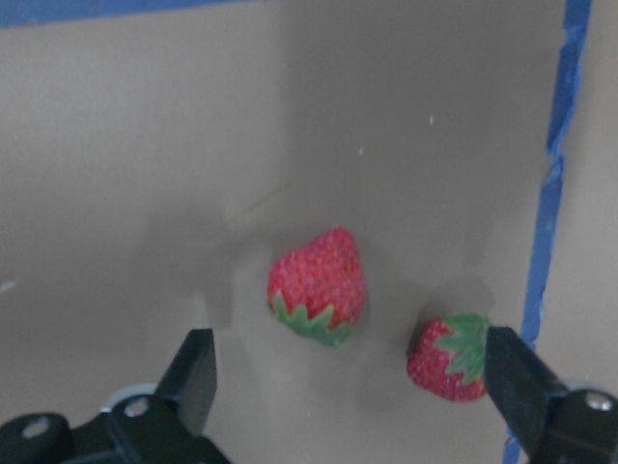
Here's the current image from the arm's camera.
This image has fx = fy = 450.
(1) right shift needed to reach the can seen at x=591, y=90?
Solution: Not visible.
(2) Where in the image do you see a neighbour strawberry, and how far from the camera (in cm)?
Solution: x=450, y=357, 16 centimetres
